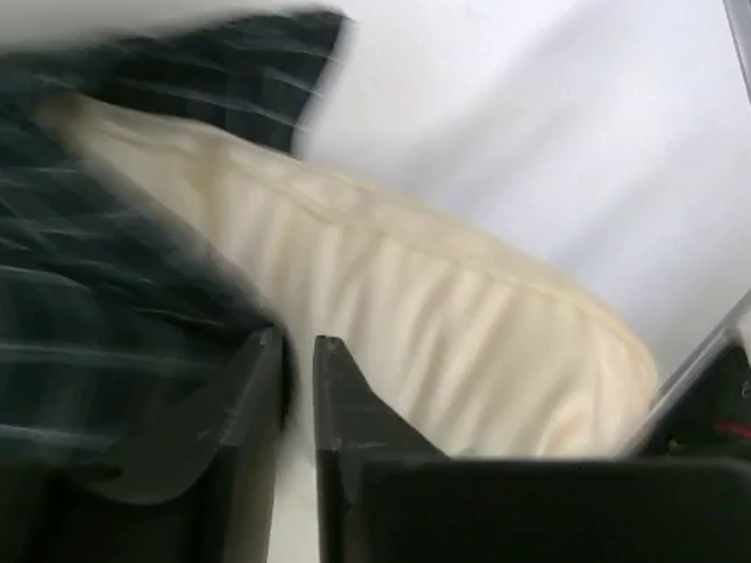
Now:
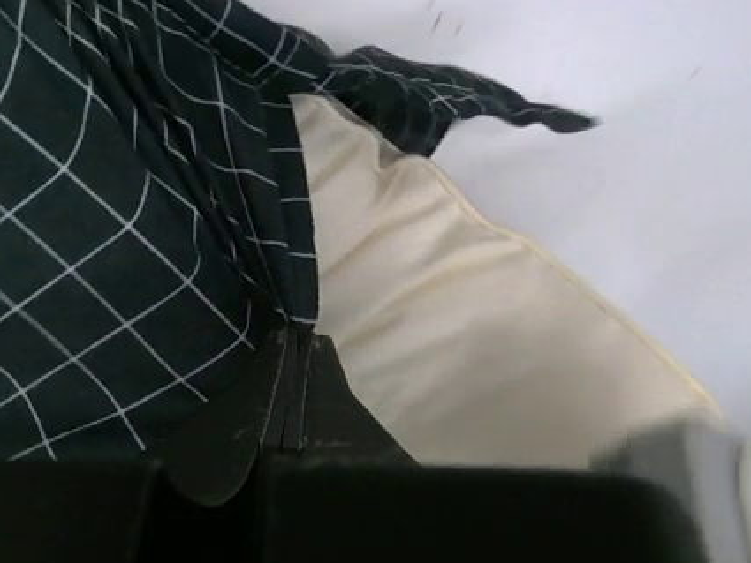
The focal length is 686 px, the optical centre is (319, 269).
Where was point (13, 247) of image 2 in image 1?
out of view
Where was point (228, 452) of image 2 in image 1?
on the gripper
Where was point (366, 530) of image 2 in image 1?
on the gripper
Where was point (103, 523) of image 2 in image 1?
on the gripper
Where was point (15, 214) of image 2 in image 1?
out of view
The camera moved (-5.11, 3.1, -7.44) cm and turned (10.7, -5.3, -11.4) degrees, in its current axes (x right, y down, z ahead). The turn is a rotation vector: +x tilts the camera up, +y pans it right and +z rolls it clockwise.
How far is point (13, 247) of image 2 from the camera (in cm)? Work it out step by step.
In image 1: out of view, so can't triangulate
Estimated depth: about 27.1 cm
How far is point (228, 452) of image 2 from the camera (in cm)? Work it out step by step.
In image 1: it moves with the camera, so can't triangulate
Estimated depth: about 8.0 cm
